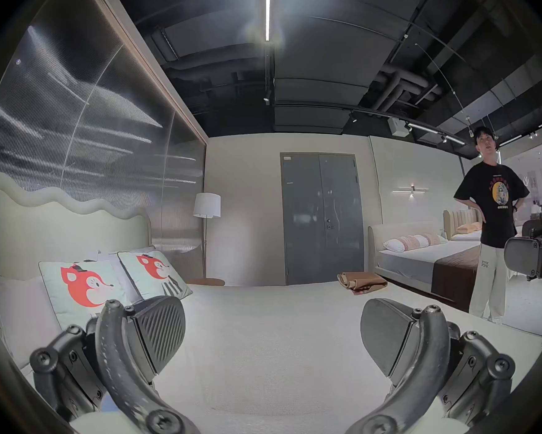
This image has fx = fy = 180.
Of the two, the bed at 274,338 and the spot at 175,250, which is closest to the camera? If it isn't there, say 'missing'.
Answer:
bed at 274,338
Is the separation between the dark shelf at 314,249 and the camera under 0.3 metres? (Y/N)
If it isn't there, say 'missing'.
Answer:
missing
